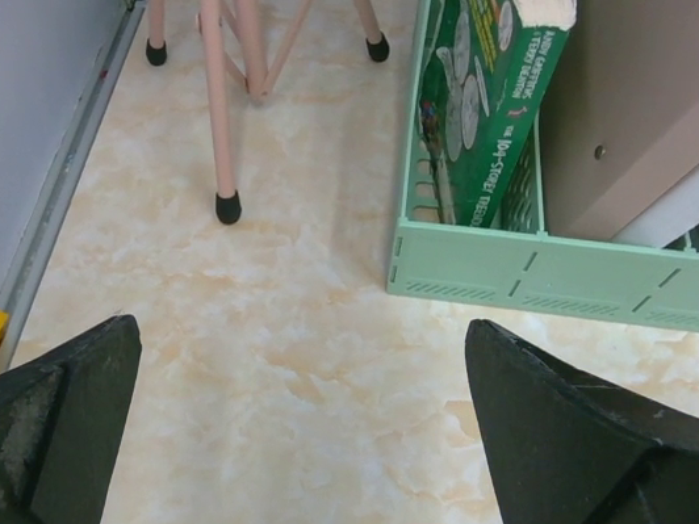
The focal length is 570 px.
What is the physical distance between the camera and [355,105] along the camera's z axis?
507 millimetres

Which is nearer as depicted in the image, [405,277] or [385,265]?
[405,277]

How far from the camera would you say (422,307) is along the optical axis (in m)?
0.41

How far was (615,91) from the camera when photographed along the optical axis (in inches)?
12.72

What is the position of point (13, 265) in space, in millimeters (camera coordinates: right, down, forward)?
(-273, 3, 437)

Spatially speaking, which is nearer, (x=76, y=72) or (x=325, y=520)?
(x=325, y=520)

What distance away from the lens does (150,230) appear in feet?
1.44

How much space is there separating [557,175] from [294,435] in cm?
23.6

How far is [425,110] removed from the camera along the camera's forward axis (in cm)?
48.2

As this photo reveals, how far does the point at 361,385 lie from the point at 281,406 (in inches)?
2.17

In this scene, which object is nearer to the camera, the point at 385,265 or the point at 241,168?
the point at 385,265

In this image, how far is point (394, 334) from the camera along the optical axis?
1.314ft

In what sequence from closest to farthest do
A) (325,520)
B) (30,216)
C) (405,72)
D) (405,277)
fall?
(325,520), (405,277), (30,216), (405,72)

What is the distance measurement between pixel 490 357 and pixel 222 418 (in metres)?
0.28

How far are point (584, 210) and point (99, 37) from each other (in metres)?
0.50

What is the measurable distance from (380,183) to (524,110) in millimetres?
178

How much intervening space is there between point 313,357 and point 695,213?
238 mm

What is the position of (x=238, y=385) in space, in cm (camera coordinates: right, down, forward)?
(-7.6, 8.4, 38.0)

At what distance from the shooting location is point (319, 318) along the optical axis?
1.329ft

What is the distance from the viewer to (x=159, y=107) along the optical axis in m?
0.51

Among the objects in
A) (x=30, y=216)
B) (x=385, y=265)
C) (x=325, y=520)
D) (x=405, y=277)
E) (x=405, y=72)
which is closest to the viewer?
(x=325, y=520)

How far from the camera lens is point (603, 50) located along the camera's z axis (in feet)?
1.12

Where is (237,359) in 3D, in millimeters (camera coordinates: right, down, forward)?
(-79, 67, 389)
